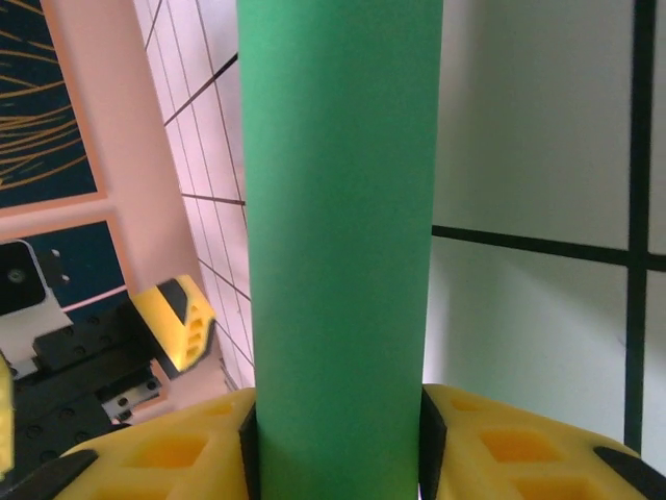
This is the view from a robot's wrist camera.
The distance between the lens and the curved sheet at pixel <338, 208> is 0.06 metres.
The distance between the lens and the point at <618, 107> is 0.09 metres.
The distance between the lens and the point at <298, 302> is 0.07 metres.
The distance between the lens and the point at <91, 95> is 0.57 metres.
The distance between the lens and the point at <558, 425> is 0.07 metres.
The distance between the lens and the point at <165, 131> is 0.62 metres.
